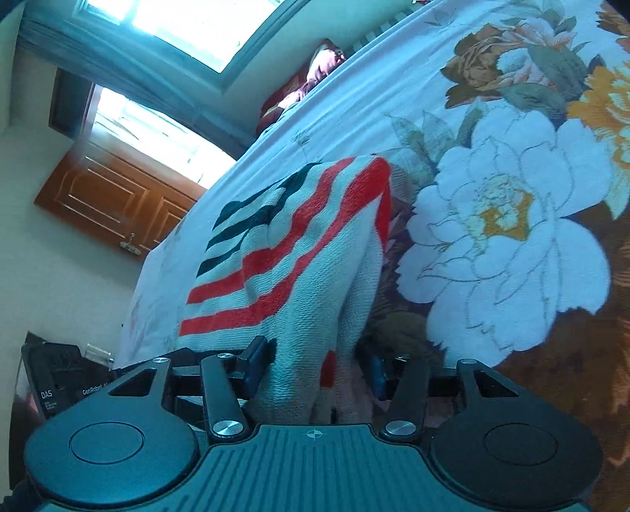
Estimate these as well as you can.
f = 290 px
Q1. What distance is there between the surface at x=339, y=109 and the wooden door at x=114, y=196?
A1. about 8.4 ft

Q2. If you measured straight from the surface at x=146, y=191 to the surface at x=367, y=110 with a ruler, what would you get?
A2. about 8.7 ft

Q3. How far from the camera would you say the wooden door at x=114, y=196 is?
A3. about 6.8 ft

